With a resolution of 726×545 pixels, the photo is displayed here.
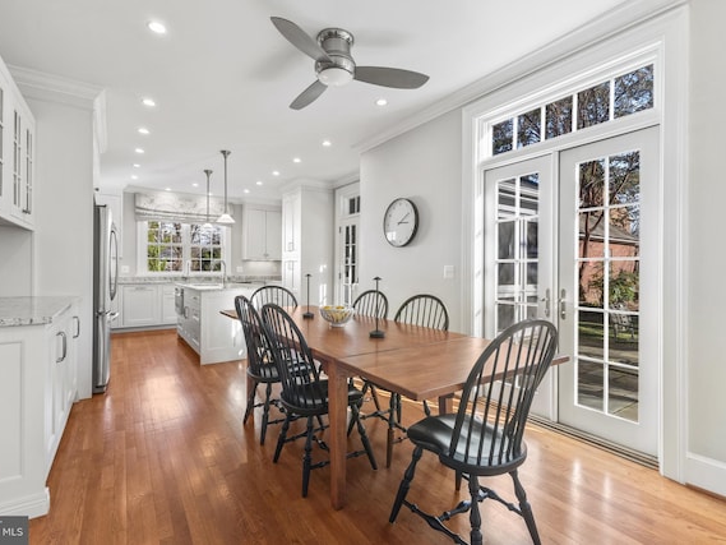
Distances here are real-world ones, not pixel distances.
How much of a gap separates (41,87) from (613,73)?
14.2 feet

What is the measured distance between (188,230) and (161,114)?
4213mm

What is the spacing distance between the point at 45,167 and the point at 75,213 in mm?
430

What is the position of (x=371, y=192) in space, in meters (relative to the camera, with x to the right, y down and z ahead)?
(0.10, -1.00, 4.59)

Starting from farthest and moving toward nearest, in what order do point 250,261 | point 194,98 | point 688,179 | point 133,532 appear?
1. point 250,261
2. point 194,98
3. point 688,179
4. point 133,532

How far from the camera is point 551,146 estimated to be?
2.81 metres

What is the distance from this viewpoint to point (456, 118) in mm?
3494

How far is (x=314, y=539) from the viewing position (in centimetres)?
160

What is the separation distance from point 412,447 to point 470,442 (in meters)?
1.15

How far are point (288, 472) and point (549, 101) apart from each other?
3206 mm

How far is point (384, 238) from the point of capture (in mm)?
4397

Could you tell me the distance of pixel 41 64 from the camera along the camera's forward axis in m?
2.74

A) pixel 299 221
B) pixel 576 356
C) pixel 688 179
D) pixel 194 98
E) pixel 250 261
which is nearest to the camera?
pixel 688 179

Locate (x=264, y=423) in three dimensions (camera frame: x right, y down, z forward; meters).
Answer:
(-0.68, 1.03, 2.51)

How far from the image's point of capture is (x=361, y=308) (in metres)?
4.56

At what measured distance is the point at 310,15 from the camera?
2.26 m

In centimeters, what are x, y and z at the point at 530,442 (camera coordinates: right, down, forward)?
(114, 116, 258)

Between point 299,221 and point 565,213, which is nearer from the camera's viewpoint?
point 565,213

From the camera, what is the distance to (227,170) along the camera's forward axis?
5798 millimetres

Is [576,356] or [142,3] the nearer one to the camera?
[142,3]

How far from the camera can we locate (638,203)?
2426mm

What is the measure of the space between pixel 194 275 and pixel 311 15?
250 inches

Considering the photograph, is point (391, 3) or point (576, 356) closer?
point (391, 3)
